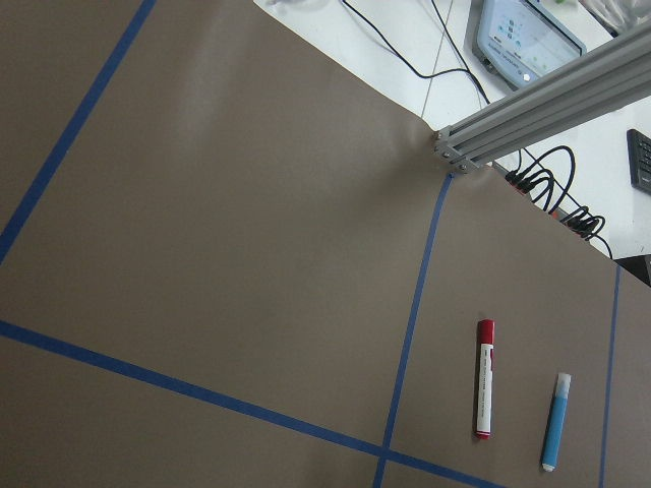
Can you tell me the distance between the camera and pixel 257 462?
43.2 cm

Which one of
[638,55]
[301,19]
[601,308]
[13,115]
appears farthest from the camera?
[601,308]

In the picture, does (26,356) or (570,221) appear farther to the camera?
(570,221)

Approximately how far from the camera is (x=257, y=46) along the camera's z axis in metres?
0.514

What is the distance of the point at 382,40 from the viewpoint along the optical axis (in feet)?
2.512

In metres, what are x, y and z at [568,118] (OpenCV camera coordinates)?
(0.261, -0.138, 0.508)

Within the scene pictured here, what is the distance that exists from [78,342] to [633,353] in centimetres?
82.3

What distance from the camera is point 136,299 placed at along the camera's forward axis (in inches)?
15.97

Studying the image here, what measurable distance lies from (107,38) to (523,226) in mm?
578

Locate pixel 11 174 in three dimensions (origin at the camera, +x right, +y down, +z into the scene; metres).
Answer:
(-0.250, -0.057, 0.375)

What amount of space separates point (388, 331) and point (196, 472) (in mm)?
243

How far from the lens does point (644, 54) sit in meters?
0.416

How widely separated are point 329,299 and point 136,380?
202 mm

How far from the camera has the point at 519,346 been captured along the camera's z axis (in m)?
0.641

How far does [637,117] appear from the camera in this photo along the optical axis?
3.833ft

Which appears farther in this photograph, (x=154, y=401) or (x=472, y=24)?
(x=472, y=24)

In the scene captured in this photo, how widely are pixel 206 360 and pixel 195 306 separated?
0.163 feet

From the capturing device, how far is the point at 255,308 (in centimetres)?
45.9

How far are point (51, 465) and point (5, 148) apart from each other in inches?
9.79

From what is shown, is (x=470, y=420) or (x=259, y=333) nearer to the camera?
(x=259, y=333)

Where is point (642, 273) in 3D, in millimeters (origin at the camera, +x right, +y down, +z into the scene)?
(627, 56, 932)

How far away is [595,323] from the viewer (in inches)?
29.19

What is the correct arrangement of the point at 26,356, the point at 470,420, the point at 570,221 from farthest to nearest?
the point at 570,221 > the point at 470,420 > the point at 26,356
